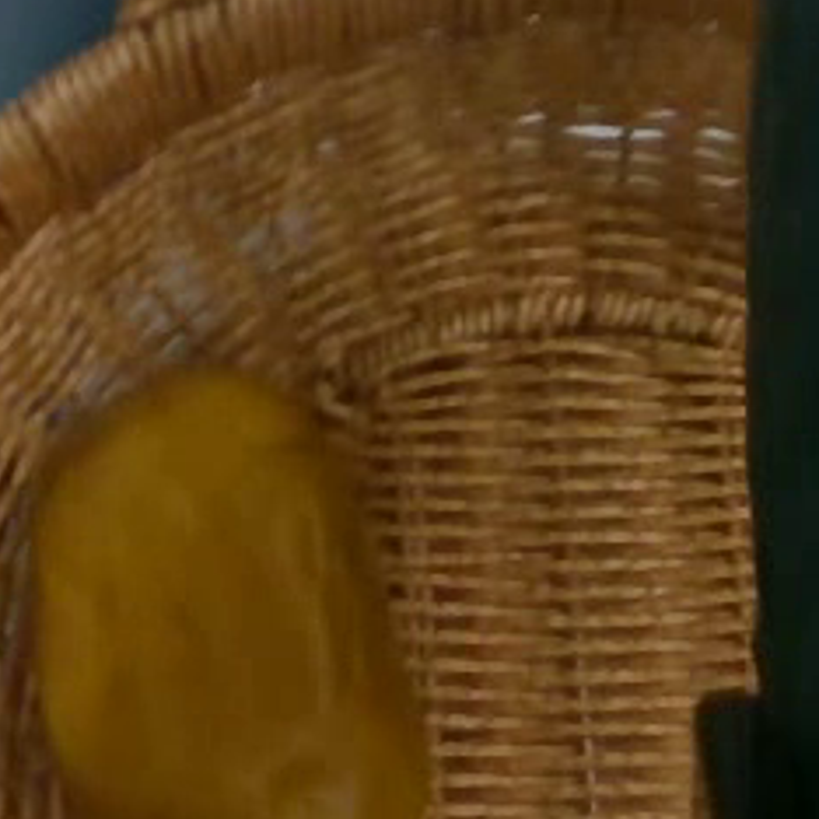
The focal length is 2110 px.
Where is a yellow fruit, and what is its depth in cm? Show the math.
Position in the image: (232, 715)
Endpoints: (43, 701), (383, 604)
Size in the image = sqrt((383 - 43)**2 + (701 - 604)**2) = 354 px
Real size ~ 5.5 cm
Distance from the camera = focal length * real size / size in the image = 2110 * 5.5 / 354 = 32.8 cm
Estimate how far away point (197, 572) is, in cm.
33.4
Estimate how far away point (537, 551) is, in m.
0.38
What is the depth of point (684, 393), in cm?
38.4
